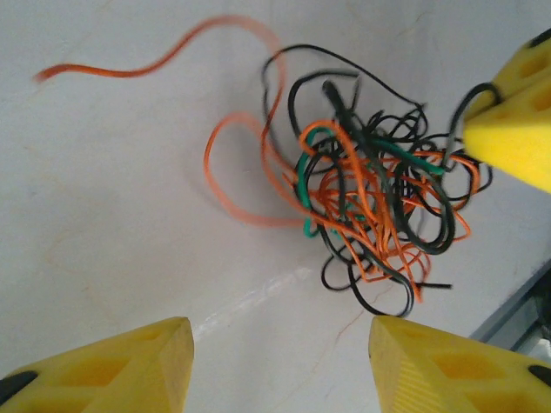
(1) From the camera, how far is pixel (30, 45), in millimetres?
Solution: about 121 mm
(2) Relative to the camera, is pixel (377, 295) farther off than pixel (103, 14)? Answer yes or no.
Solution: yes
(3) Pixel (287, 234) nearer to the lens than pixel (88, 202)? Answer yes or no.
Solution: no
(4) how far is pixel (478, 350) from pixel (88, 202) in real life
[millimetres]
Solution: about 131 mm
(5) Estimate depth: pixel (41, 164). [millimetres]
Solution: about 122 mm
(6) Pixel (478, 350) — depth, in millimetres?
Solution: about 70 mm
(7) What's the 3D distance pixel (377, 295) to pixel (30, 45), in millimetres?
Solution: about 201 mm
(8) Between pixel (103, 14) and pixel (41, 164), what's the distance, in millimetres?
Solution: about 63 mm
